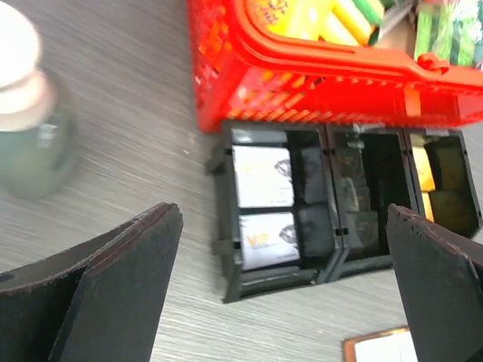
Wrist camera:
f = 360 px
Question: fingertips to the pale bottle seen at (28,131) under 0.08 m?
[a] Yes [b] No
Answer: [b] No

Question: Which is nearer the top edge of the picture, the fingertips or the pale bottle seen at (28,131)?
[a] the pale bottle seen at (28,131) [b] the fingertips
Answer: [a] the pale bottle seen at (28,131)

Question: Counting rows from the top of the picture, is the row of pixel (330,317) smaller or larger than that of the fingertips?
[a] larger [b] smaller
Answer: [a] larger

